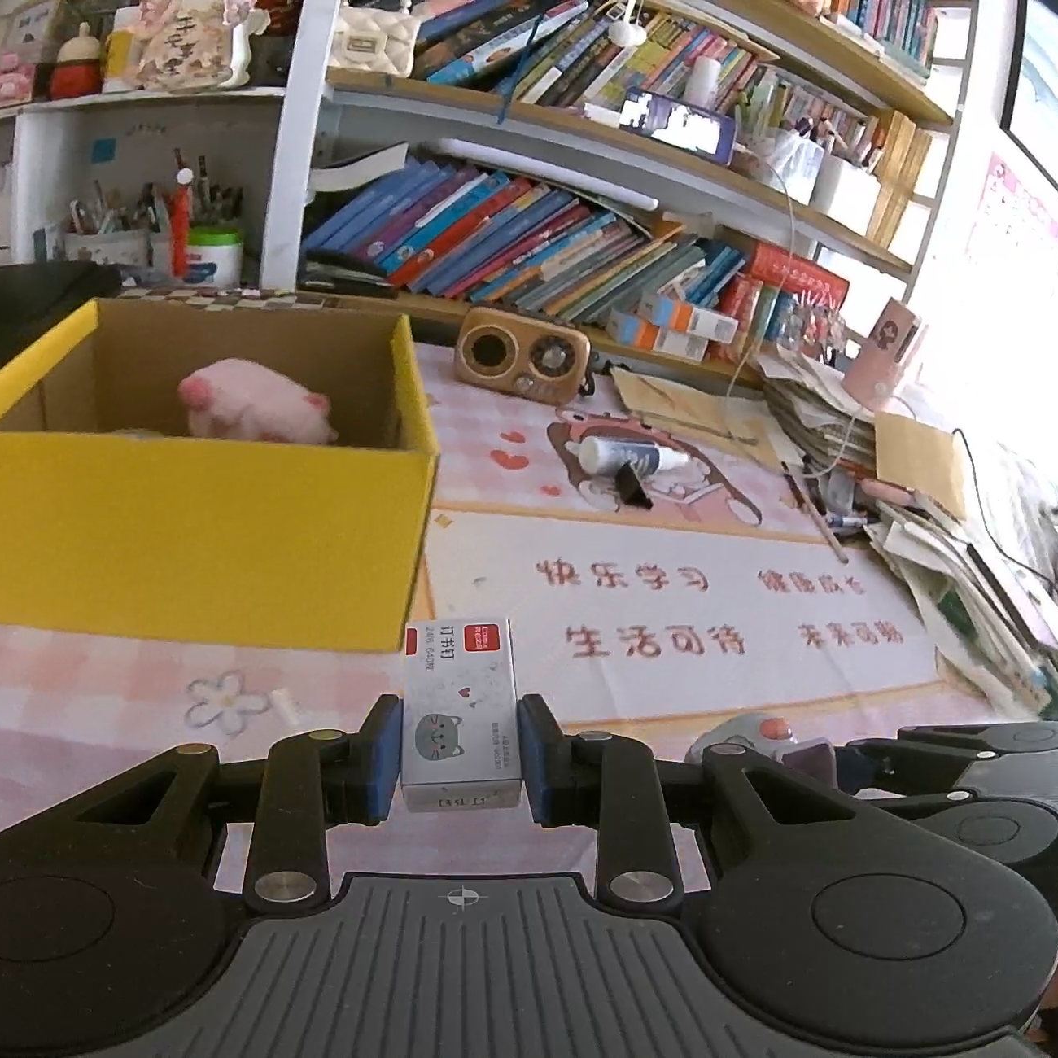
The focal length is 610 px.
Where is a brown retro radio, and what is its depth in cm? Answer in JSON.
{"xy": [515, 354], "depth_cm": 59.9}
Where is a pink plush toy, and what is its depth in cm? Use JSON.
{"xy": [230, 398], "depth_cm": 35.3}
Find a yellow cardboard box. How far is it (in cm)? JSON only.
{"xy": [86, 526], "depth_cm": 23.3}
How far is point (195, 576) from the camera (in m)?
0.26
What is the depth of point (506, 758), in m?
0.13
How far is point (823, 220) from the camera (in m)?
0.65
